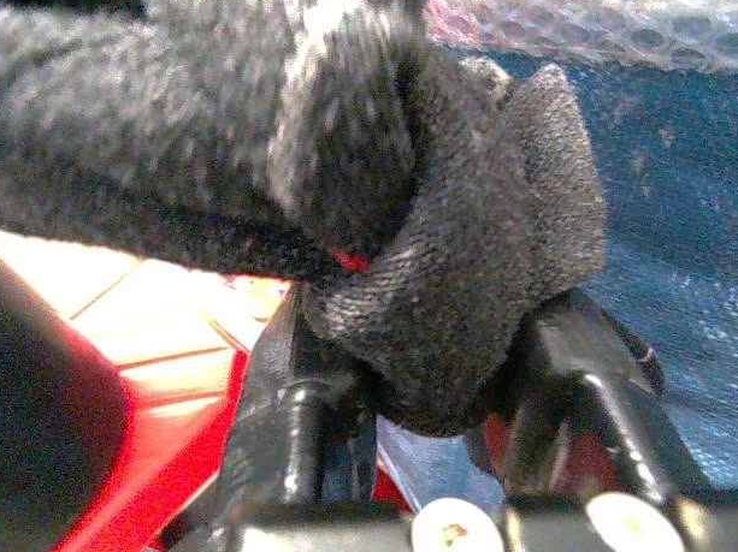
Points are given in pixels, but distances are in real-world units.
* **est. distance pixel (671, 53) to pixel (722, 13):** 1.4 centimeters
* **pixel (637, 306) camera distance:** 17.3 centimeters
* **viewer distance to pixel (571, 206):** 6.4 centimeters
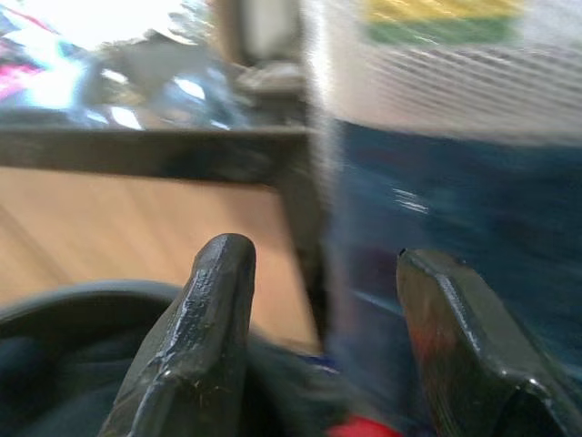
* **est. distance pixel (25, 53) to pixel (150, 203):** 60.8 centimeters
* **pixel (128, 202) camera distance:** 78.2 centimeters
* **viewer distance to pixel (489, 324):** 6.4 centimeters
